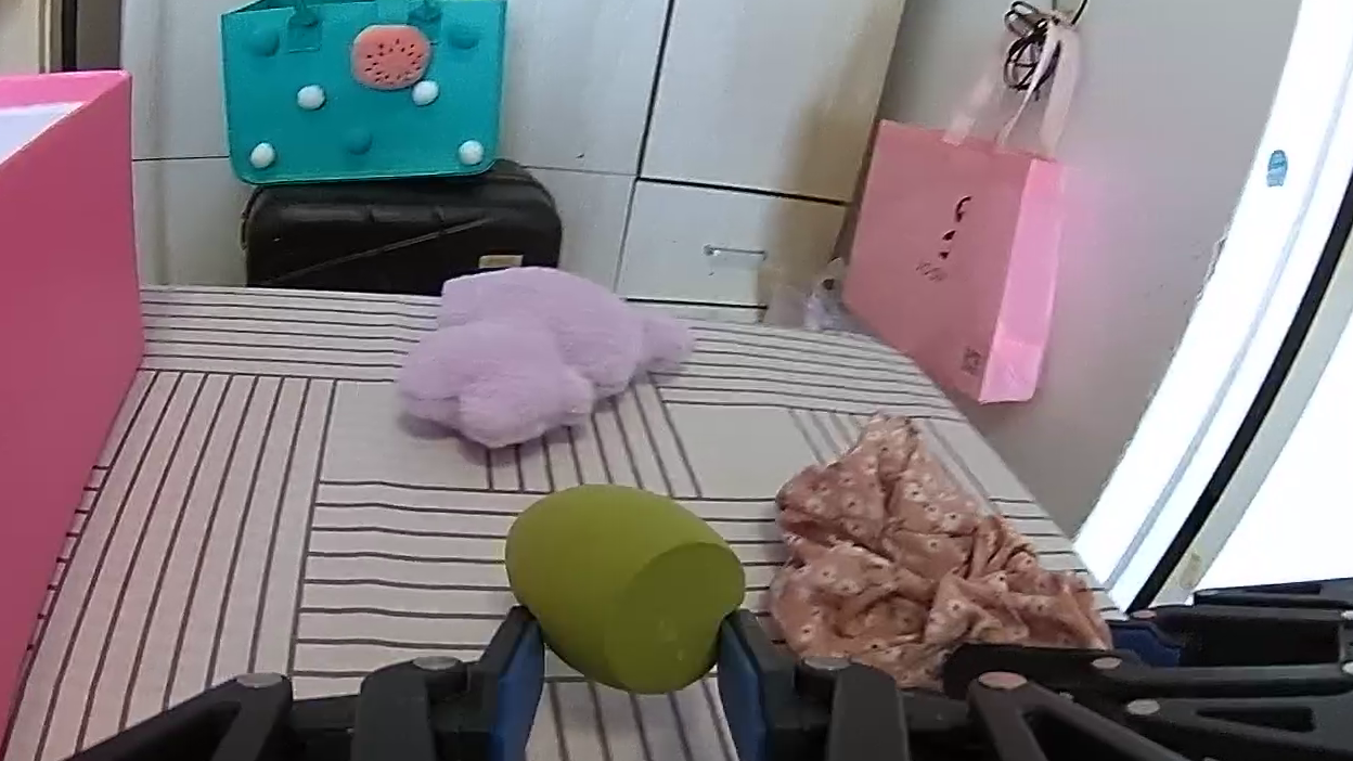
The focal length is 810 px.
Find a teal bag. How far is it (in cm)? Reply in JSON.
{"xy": [365, 76], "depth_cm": 72.5}
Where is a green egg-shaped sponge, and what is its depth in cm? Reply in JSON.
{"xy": [626, 588], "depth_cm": 13.4}
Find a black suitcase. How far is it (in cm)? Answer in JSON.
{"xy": [403, 228], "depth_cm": 81.6}
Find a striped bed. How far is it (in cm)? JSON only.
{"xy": [403, 553], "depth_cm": 22.6}
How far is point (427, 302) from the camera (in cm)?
35.4
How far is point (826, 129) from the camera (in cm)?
111.1
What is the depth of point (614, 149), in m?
1.058
